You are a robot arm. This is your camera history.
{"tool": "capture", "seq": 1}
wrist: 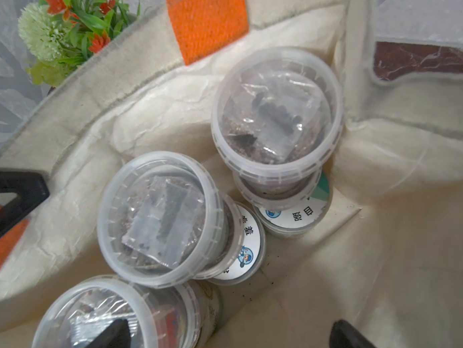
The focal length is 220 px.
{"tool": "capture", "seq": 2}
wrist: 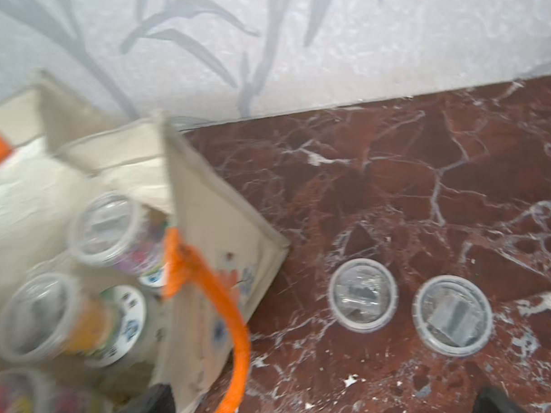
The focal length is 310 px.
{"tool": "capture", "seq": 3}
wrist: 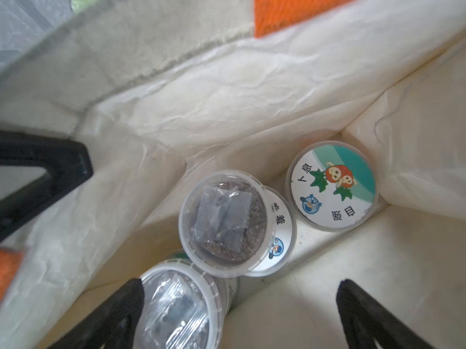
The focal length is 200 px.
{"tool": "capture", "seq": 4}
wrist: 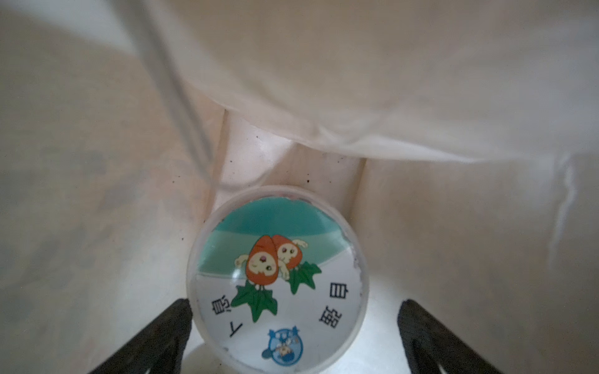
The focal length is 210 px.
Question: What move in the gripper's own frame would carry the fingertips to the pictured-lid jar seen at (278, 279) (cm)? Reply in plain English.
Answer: Should be 0.7 centimetres left, 1.0 centimetres up and 0.7 centimetres forward.

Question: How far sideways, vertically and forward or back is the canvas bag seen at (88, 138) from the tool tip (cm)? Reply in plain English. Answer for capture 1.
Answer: 9.3 centimetres left, 5.6 centimetres up and 8.5 centimetres forward to get there.

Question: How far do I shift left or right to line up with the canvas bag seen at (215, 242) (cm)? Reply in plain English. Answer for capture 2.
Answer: 8.5 centimetres left or so.

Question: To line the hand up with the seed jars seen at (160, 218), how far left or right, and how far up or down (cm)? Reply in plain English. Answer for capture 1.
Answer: About 3.8 centimetres left and 2.5 centimetres up.

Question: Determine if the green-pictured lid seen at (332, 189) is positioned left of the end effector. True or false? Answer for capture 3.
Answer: false

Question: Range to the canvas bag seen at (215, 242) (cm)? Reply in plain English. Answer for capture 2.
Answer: About 24.3 centimetres.

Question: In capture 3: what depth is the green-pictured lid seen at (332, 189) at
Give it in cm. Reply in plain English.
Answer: Somewhere near 18.7 centimetres.

